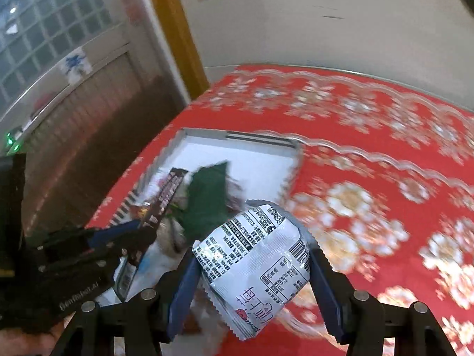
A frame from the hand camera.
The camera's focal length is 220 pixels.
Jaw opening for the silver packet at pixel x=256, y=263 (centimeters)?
About 6.3 centimeters

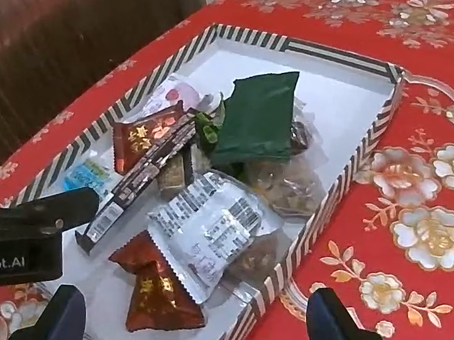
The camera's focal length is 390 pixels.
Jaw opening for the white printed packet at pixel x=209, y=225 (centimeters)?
About 6.2 centimeters

